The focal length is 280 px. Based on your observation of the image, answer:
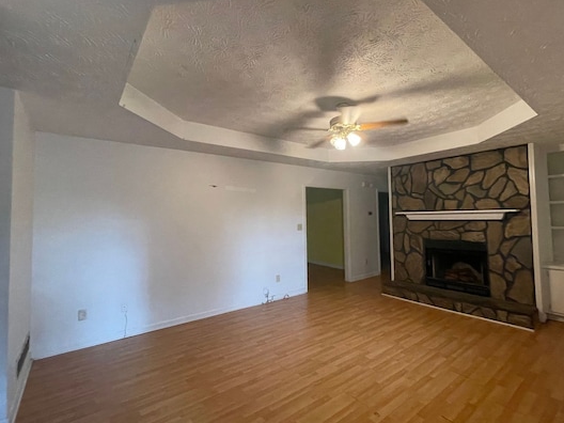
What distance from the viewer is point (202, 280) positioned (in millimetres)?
4120

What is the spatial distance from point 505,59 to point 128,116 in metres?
2.88

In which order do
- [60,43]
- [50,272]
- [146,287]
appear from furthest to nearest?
1. [146,287]
2. [50,272]
3. [60,43]

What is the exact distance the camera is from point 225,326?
3788 millimetres

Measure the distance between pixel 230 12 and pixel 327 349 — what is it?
9.90 ft

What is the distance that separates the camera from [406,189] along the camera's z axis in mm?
4883

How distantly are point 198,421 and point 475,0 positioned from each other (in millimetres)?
2879

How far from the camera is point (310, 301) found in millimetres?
4693

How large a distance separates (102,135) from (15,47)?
5.73ft

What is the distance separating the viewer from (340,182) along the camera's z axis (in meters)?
5.74

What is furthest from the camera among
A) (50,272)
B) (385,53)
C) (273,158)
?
(273,158)

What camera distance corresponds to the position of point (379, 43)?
174cm

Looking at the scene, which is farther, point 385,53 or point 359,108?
point 359,108

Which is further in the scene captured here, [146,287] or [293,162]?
[293,162]

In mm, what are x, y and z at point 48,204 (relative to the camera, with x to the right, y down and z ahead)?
(-2427, -82, 3136)

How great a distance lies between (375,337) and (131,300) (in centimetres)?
292

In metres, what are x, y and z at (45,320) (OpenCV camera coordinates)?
(-2.40, 1.11, 3.10)

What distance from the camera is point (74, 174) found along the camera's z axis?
3267mm

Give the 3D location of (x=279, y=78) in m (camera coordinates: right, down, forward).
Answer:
(-0.01, -1.07, 2.24)

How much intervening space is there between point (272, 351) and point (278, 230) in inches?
87.5

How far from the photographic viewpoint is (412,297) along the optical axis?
4498 mm

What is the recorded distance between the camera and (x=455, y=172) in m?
4.19

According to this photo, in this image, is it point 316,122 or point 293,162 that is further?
point 293,162
